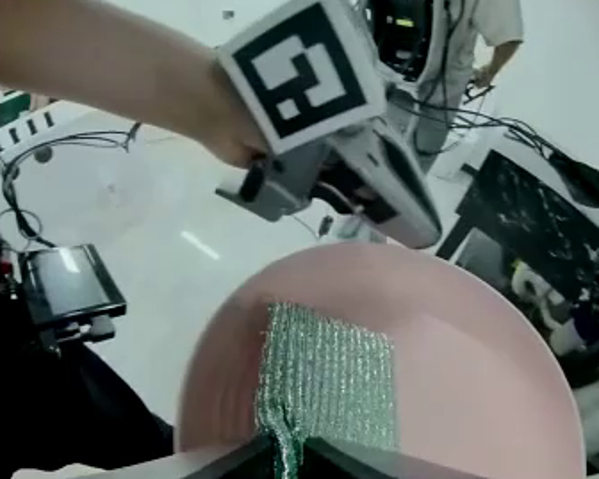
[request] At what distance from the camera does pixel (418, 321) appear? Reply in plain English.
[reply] Pixel (418, 321) sits 19.7 centimeters from the camera.
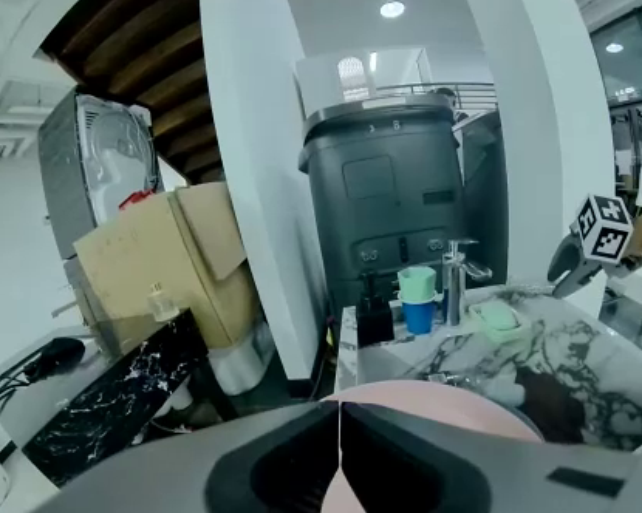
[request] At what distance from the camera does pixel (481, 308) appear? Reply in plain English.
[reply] Pixel (481, 308) sits 40.3 centimeters from the camera.
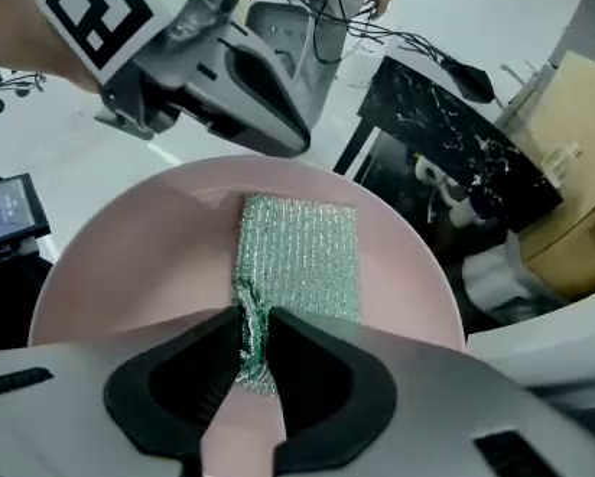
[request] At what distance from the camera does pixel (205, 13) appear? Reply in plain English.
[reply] Pixel (205, 13) sits 7.4 centimeters from the camera.
